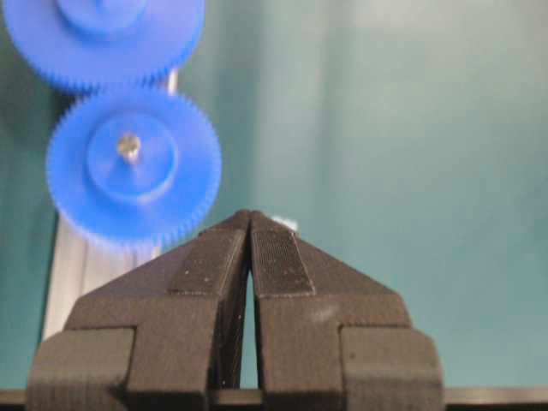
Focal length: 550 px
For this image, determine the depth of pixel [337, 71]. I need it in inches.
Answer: 17.4 inches
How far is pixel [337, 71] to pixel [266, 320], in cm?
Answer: 37.5 centimetres
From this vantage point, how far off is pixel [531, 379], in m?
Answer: 0.366 metres
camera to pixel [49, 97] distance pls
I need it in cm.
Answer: 41.5 centimetres
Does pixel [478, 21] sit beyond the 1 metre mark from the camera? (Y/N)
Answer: N
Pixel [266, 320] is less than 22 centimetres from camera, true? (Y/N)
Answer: Y
